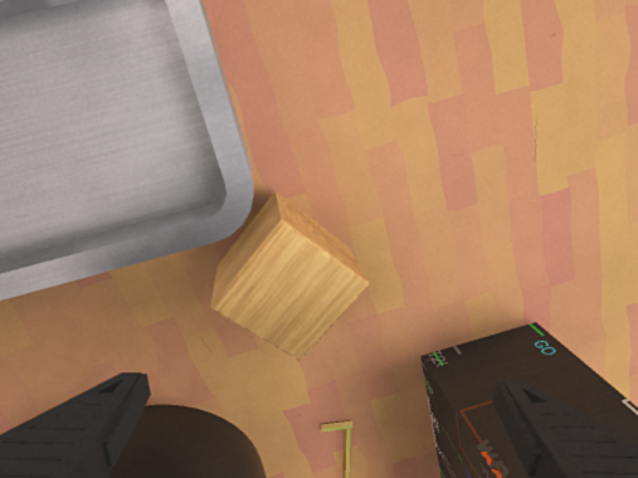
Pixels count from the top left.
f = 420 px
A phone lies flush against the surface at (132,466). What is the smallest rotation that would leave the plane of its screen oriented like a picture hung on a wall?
2 deg
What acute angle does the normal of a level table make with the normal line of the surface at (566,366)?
90 deg
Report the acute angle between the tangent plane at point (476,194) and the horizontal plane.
0 deg
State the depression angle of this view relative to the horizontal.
68 deg
